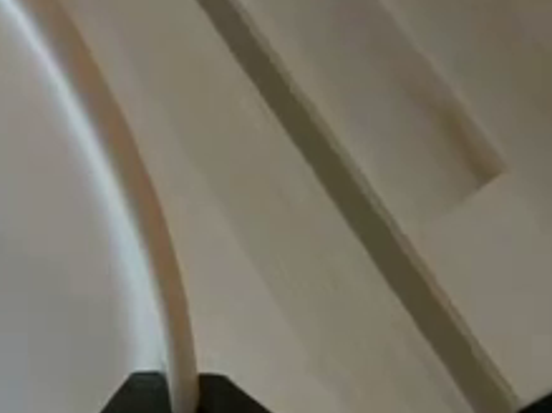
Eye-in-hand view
In this picture, how far from the camera is the spot at pixel 354,341 in millimeters? Answer: 158
Say how much deeper the spot at pixel 523,23 sits than the spot at pixel 190,172. (Unit: millimeters) Answer: 110
Could you estimate how far the spot at pixel 117,210 is from the camera in millimeters? Answer: 100
Please give distance of the spot at pixel 354,341 from the spot at pixel 412,132. (Unit: millimeters) Answer: 166
